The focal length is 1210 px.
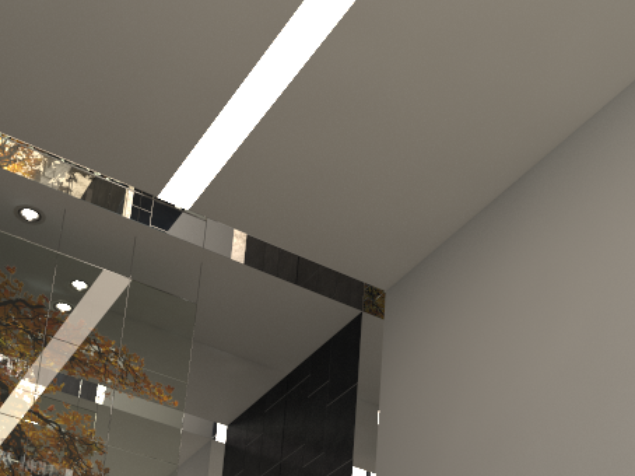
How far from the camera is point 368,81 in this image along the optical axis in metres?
6.71

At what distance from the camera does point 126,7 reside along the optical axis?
6.47 metres

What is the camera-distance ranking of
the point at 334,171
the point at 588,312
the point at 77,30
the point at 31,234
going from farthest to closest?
1. the point at 31,234
2. the point at 334,171
3. the point at 77,30
4. the point at 588,312

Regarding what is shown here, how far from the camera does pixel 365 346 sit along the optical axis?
26.9 feet

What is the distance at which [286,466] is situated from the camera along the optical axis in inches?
341

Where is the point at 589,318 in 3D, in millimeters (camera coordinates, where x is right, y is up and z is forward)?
(1348, -379, 6071)

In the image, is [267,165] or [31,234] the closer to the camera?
[267,165]

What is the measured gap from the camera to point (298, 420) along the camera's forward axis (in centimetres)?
874

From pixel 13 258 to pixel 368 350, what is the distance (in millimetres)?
2297

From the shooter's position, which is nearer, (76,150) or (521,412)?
(521,412)

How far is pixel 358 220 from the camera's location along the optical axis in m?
7.64

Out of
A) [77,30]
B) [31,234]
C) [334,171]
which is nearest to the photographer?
[77,30]

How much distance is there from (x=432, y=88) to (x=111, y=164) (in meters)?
1.95

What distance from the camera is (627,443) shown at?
543 centimetres

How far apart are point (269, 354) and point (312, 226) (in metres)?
1.59

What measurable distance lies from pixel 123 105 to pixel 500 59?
202 centimetres

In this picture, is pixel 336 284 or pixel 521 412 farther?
pixel 336 284

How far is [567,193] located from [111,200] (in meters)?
2.75

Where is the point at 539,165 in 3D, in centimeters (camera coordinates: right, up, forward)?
(124, 39, 705)

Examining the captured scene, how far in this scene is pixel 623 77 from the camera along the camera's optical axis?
652 centimetres

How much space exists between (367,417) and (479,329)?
3.94 ft

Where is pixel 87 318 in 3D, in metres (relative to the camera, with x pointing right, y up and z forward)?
(-1.37, -0.48, 7.47)

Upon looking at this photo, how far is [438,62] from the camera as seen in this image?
655cm
